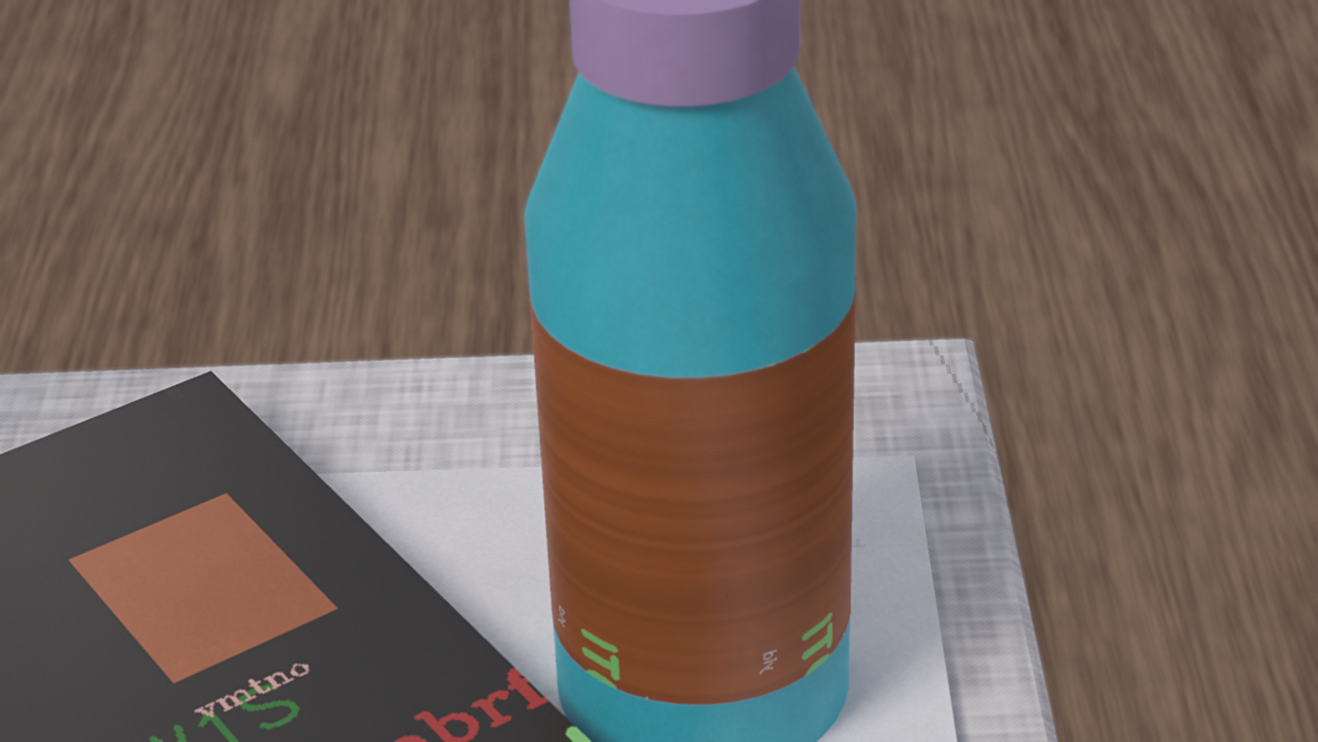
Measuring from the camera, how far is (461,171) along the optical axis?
2.037 m

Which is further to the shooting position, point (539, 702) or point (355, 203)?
point (355, 203)

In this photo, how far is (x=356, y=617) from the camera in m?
0.406

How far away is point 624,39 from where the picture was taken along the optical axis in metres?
0.333

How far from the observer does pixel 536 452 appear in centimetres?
46.5

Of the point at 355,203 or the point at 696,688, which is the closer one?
the point at 696,688

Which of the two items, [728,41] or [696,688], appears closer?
[728,41]

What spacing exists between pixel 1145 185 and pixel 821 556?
1.655 meters

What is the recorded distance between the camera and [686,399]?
353mm

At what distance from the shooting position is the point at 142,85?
216.6 centimetres

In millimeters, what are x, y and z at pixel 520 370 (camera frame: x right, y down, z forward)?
(-26, 0, 486)

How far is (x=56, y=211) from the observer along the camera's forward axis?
79.00 inches

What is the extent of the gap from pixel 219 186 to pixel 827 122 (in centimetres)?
47.7

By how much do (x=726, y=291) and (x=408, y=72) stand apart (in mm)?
1854

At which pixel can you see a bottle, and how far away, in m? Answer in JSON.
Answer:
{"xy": [695, 379], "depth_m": 0.350}

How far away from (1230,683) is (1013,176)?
579 mm

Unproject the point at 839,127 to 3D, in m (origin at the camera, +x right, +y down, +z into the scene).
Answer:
(0.142, -0.192, 2.075)

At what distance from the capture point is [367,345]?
1.846 meters
